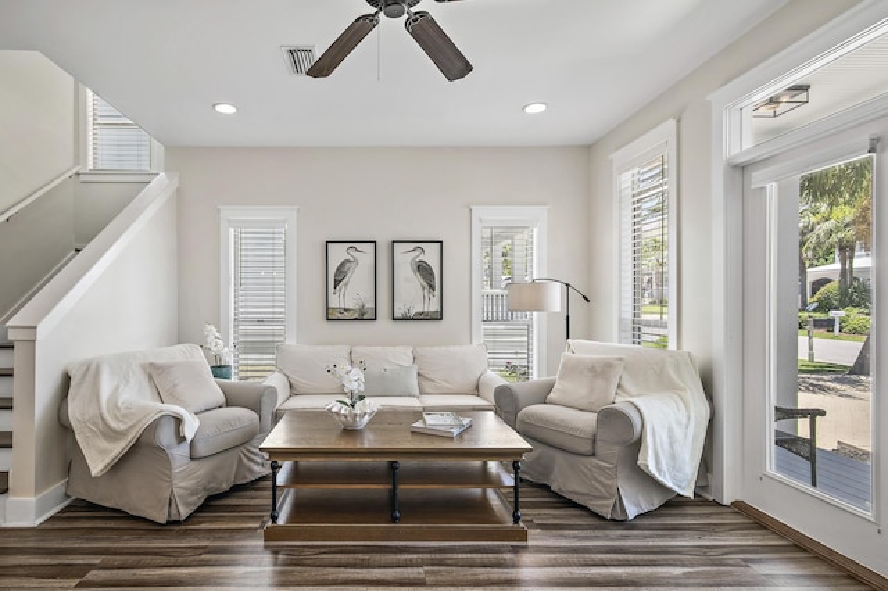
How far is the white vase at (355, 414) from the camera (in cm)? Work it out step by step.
Edge pixels: (325, 409), (378, 409)
Actual span ≈ 30.6 cm
Span in the image = 378 - 325 = 53 px
Focal length ≈ 510 px
Depth = focal length * actual span / span in the image = 510 * 30.6 / 53 = 294.5 cm
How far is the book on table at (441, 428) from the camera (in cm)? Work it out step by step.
Edge pixels: (410, 429), (471, 425)
Actual span ≈ 34.7 cm
Span in the image = sqrt((471 - 410)^2 + (429 - 425)^2) = 61 px
Depth = focal length * actual span / span in the image = 510 * 34.7 / 61 = 290.1 cm
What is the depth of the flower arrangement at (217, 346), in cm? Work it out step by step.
Edge pixels: (206, 323), (226, 364)
Actual span ≈ 40.2 cm
Span in the image = sqrt((226 - 206)^2 + (364 - 323)^2) = 46 px
Depth = focal length * actual span / span in the image = 510 * 40.2 / 46 = 445.7 cm
